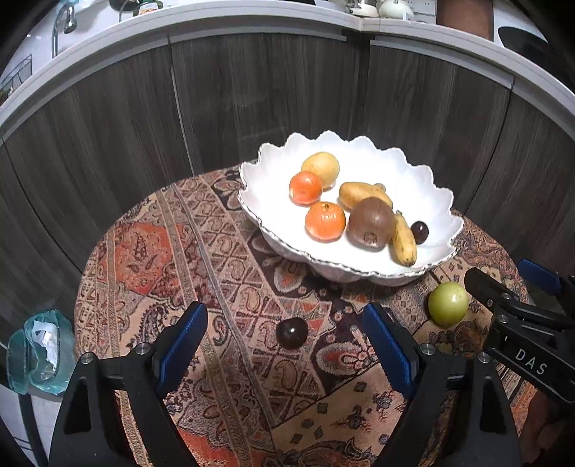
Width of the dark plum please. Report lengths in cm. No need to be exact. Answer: 3
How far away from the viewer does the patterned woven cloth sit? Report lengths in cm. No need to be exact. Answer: 25
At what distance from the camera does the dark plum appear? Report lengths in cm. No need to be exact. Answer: 17
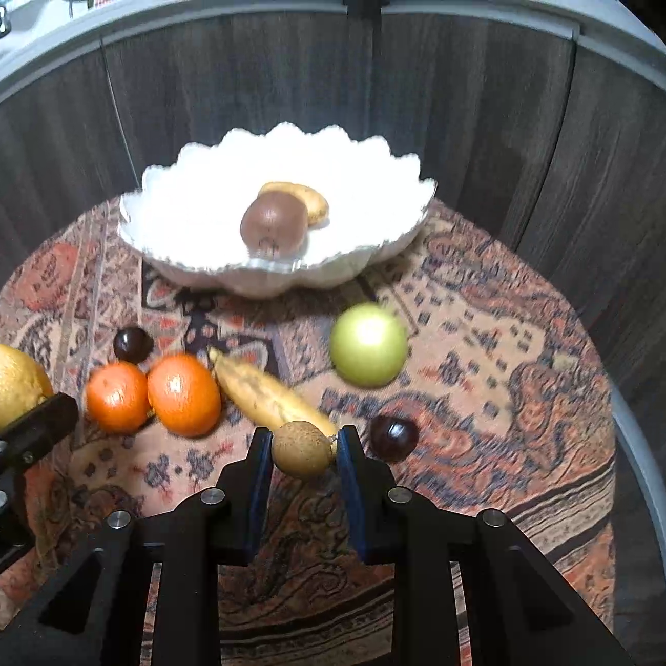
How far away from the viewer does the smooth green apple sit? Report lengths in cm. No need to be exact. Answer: 17
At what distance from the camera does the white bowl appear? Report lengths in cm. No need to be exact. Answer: 27
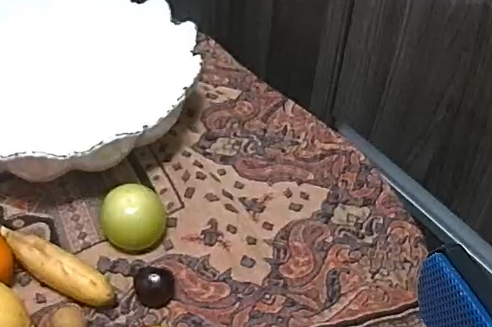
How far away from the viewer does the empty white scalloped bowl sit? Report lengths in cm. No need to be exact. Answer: 55
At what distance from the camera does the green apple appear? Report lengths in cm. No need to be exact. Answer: 38
